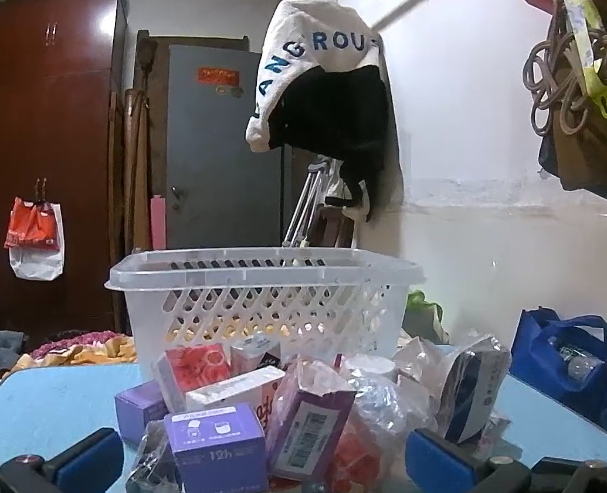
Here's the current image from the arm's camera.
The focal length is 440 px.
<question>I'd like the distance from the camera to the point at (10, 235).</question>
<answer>Around 2.04 meters</answer>
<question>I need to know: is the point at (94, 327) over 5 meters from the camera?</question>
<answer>No</answer>
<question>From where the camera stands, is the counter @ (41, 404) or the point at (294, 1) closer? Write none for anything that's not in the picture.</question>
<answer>The counter @ (41, 404)</answer>
